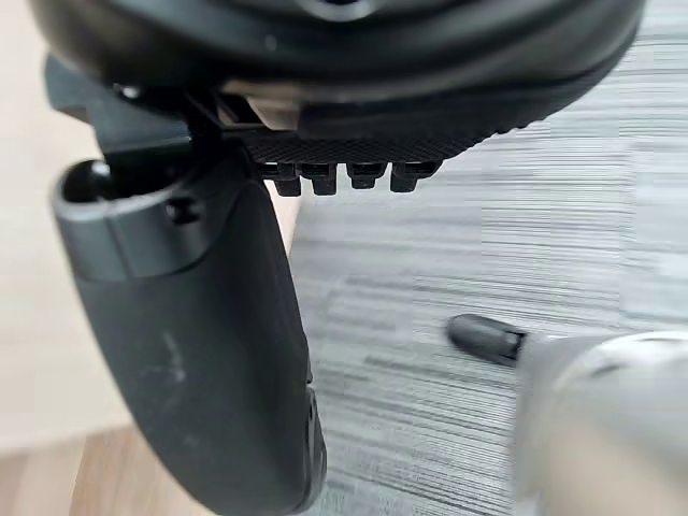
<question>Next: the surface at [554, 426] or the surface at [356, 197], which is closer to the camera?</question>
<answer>surface at [554, 426]</answer>
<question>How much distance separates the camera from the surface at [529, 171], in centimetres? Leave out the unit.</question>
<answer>58.8</answer>
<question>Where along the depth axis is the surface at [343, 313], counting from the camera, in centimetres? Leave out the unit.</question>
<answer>64.3</answer>
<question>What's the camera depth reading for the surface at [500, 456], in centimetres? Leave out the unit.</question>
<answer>50.7</answer>
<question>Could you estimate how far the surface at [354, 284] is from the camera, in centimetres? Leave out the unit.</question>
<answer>64.9</answer>
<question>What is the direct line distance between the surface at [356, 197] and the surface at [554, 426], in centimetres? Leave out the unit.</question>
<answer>56.3</answer>
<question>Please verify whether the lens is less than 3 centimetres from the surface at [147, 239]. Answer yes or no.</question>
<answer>No</answer>
